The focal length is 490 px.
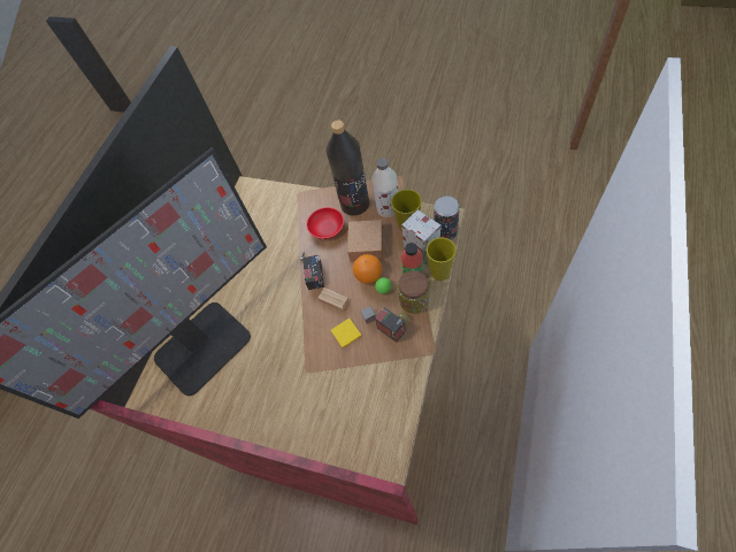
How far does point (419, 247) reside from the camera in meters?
1.280

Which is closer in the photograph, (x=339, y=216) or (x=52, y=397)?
(x=52, y=397)

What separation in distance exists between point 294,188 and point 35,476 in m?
1.771

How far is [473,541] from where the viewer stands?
181.5cm

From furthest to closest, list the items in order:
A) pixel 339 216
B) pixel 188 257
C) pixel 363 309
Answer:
pixel 339 216 > pixel 363 309 > pixel 188 257

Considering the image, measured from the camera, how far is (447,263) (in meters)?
1.212

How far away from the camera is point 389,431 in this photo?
112.5 cm

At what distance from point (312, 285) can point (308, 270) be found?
0.135 feet

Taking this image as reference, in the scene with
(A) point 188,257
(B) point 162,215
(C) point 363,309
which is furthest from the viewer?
(C) point 363,309

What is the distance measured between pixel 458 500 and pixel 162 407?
3.982 feet

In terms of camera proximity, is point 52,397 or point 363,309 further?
point 363,309

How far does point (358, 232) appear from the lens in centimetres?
134.4

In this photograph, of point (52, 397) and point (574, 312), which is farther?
point (574, 312)

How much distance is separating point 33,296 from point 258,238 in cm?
48.9

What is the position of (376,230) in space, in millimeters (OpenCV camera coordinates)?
(24, -124, 1341)

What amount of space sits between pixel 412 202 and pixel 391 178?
10.1 cm

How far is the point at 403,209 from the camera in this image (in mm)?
1382

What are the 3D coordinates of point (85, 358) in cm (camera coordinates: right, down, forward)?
(-57.1, 16.6, 99.2)

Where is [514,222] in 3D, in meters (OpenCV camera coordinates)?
(0.741, -0.270, 2.477)

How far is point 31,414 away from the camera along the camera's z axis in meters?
2.264

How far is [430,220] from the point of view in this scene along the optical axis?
1255 millimetres

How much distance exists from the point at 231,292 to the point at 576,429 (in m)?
0.925

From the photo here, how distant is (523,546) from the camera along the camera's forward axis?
4.669 ft
